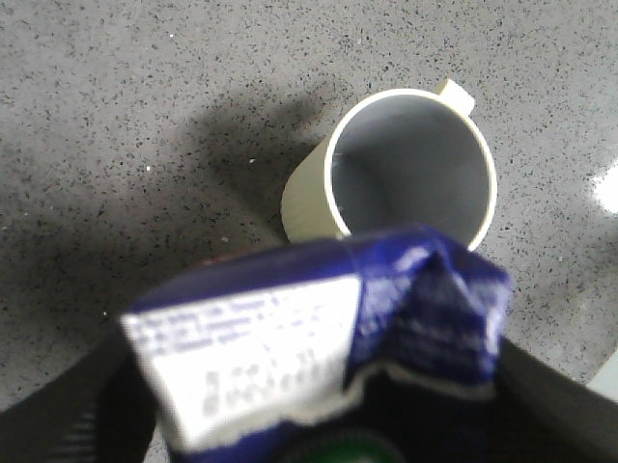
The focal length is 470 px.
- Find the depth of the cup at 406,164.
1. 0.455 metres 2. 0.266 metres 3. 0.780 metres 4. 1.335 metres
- 2
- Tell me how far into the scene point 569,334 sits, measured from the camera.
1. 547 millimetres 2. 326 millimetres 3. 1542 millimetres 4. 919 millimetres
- 2
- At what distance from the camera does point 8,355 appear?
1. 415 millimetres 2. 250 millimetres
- 2
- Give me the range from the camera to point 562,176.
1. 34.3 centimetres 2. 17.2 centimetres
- 1
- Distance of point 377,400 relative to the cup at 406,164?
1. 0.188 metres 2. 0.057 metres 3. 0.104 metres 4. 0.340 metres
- 1
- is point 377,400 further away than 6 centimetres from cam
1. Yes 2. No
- 1
